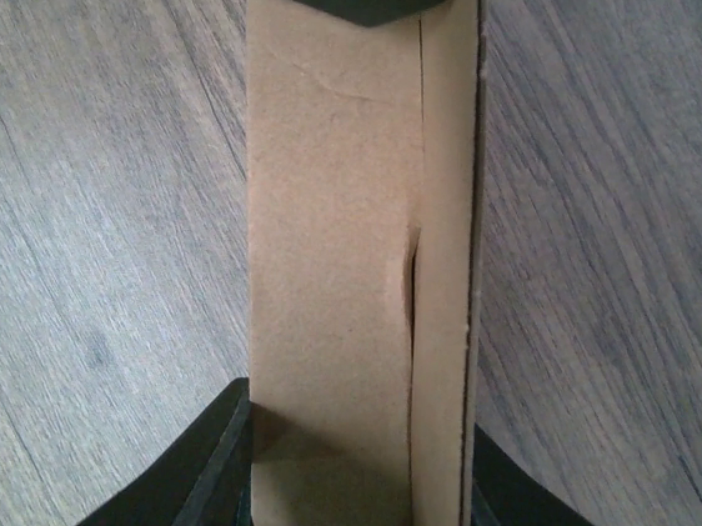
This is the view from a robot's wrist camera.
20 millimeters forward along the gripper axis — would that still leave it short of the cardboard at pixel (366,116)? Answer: nope
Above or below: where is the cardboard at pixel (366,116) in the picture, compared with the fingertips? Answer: above
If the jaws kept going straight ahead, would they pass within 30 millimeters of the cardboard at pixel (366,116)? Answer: nope
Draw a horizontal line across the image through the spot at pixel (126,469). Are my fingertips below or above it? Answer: above
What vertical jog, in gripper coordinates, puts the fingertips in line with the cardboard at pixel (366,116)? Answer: 55 millimeters up
